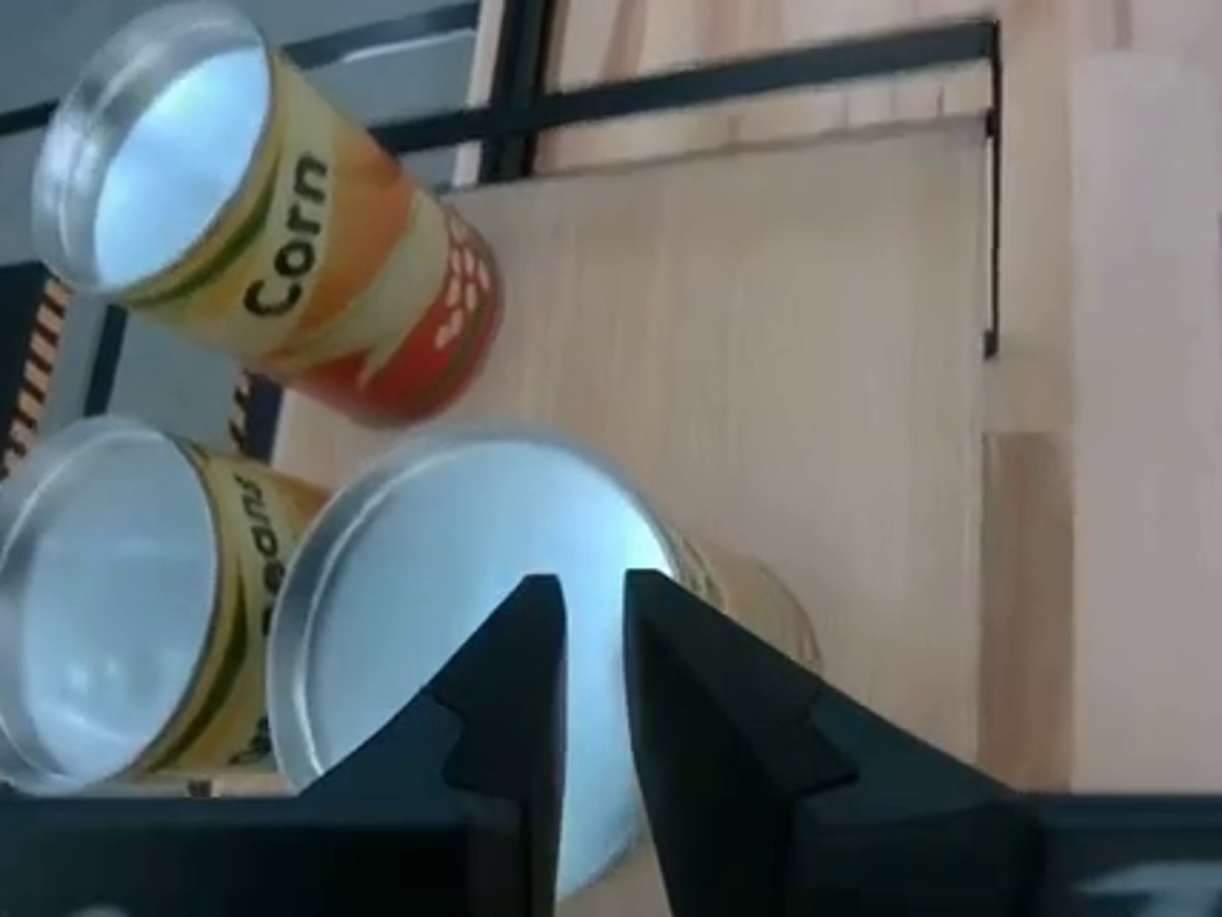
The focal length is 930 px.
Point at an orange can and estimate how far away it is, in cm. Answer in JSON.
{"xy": [229, 212], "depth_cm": 17.6}
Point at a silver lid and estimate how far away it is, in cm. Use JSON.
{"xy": [483, 509], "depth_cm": 13.1}
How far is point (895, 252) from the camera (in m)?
0.212
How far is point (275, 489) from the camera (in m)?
0.181
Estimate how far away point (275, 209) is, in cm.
18.3
